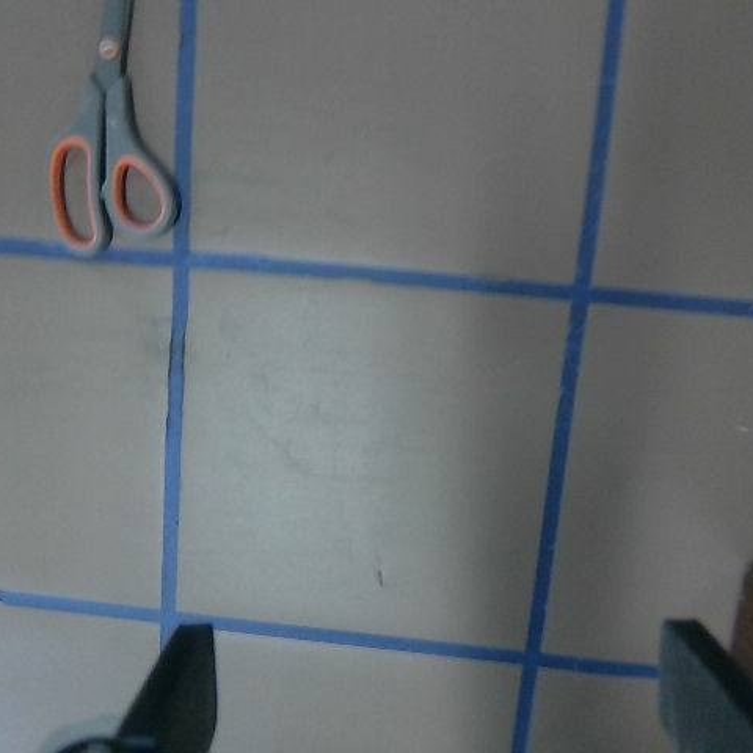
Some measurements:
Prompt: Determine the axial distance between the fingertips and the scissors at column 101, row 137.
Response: 291 millimetres from the fingertips.

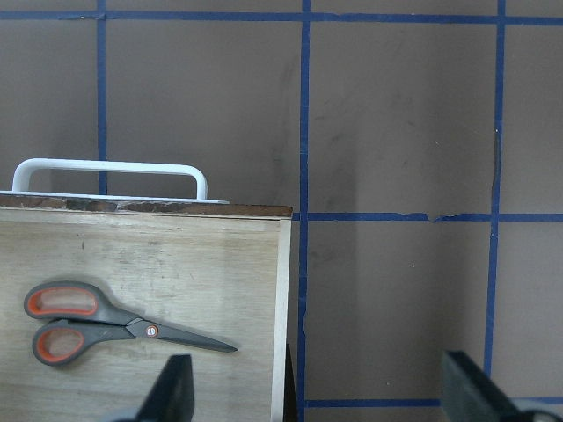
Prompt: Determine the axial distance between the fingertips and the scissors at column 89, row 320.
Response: 215 millimetres from the fingertips.

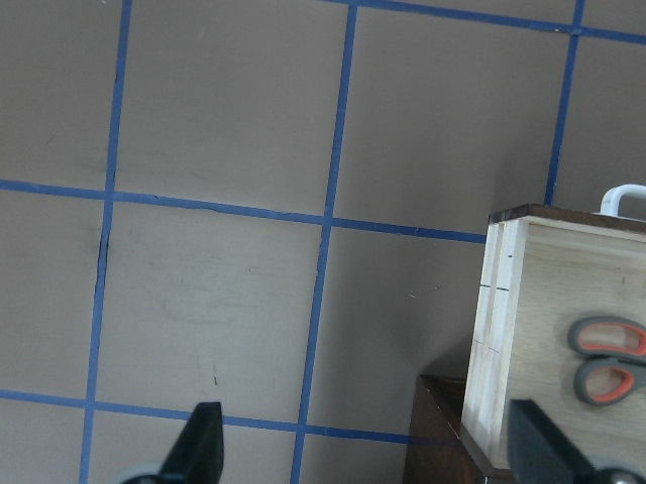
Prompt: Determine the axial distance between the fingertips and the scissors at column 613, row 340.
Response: 245 millimetres from the fingertips.

